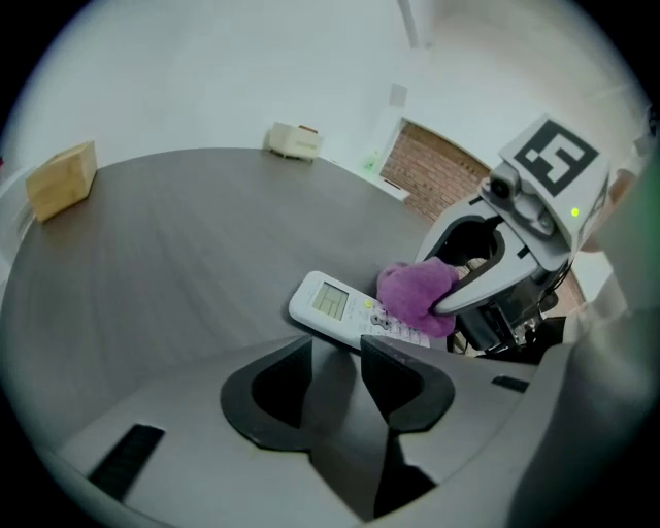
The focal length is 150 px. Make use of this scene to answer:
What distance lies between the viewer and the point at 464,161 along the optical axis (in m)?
1.11

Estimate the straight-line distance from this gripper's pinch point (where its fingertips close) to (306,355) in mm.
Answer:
33

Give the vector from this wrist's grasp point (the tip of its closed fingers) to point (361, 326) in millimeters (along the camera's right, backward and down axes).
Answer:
(14, -3, -3)

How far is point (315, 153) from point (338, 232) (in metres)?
0.59

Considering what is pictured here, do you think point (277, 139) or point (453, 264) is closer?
point (453, 264)

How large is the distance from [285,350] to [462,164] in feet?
6.54

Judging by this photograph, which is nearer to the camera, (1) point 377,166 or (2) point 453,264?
(2) point 453,264

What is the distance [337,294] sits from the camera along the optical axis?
129 mm

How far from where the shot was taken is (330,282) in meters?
0.14

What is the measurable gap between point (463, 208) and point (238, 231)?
24.4 cm

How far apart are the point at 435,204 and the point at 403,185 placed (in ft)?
1.35

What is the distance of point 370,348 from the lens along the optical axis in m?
0.08

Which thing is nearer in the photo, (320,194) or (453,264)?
(453,264)

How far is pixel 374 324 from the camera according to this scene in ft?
0.39

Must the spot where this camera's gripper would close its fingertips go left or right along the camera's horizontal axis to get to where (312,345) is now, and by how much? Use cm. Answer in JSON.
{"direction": "left", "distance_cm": 2.3}

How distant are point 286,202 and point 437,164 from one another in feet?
5.91

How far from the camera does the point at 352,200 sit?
407 mm

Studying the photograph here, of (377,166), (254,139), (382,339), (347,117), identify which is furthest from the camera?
(377,166)

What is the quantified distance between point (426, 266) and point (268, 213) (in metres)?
0.21

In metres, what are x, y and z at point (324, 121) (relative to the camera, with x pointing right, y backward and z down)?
(-0.047, -0.713, -0.803)

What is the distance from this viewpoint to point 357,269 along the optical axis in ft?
0.64

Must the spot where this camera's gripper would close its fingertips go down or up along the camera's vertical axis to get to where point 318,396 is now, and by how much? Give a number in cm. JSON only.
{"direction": "down", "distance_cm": 3.6}

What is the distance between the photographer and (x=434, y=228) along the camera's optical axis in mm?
145

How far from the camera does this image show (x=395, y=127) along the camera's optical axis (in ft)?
3.99

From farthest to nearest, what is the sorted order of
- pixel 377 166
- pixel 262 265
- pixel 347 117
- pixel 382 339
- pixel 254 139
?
1. pixel 377 166
2. pixel 347 117
3. pixel 254 139
4. pixel 262 265
5. pixel 382 339

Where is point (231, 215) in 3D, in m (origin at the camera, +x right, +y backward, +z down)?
(-0.134, -0.181, -0.061)

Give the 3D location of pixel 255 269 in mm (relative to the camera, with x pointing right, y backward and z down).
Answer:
(-73, -138, 8)
